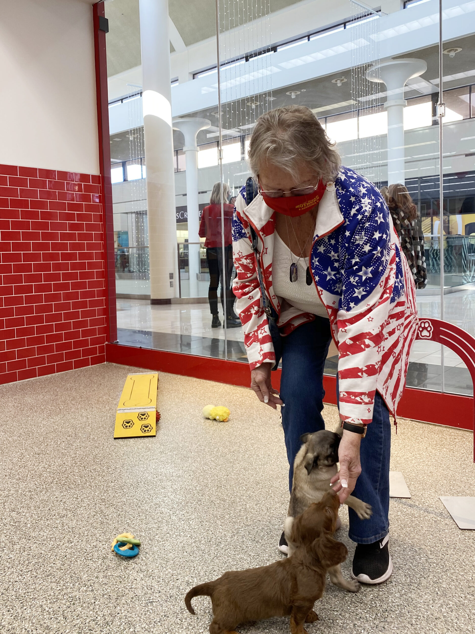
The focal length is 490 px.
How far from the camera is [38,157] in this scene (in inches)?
157

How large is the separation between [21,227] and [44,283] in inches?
19.0

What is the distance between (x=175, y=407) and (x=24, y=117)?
262cm

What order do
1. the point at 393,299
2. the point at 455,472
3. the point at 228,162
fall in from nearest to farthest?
the point at 393,299
the point at 455,472
the point at 228,162

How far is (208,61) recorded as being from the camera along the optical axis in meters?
3.61

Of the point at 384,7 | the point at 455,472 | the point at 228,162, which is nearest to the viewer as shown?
the point at 455,472

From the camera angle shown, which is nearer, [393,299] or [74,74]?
[393,299]

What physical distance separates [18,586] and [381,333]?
1.30 m

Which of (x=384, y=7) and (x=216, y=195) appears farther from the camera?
(x=216, y=195)

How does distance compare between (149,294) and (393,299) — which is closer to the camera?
(393,299)

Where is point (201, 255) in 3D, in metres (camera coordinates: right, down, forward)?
(-0.28, -0.48, 3.81)

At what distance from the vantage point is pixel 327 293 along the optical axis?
129 centimetres

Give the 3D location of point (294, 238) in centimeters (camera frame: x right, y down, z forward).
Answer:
(16, -22, 138)

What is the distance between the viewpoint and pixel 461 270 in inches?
104

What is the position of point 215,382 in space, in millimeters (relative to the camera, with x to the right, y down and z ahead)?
(-167, 505, 3752)

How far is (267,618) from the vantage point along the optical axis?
1230mm

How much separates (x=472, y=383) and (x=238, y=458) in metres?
1.35

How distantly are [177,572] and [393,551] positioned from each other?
0.70m

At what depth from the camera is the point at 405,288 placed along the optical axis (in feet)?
4.35

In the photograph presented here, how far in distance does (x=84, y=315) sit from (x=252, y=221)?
3362mm

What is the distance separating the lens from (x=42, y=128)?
400cm

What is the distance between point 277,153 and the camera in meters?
1.13

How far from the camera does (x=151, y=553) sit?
1.61 meters
